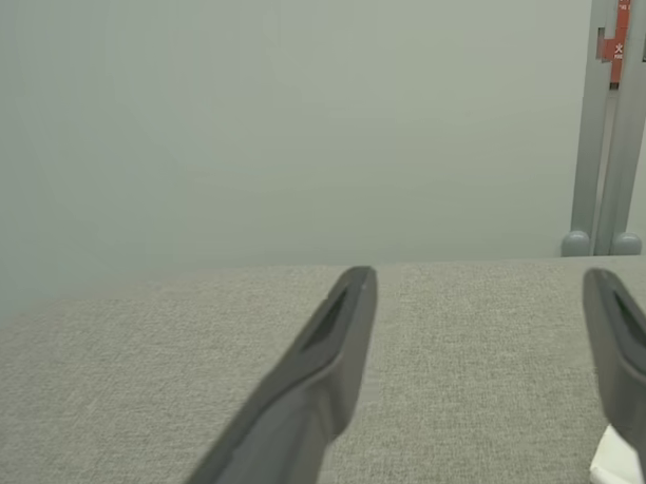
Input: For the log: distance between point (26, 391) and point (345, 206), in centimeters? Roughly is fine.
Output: Approximately 43 centimeters
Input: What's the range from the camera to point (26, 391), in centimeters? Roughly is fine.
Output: Approximately 33 centimeters
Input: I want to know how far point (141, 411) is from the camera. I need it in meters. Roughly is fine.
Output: Approximately 0.29 meters
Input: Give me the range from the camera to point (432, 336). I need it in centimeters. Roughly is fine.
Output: Approximately 30 centimeters
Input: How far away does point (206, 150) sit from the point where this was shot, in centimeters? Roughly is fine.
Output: Approximately 70 centimeters
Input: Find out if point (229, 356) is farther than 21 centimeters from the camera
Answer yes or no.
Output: Yes
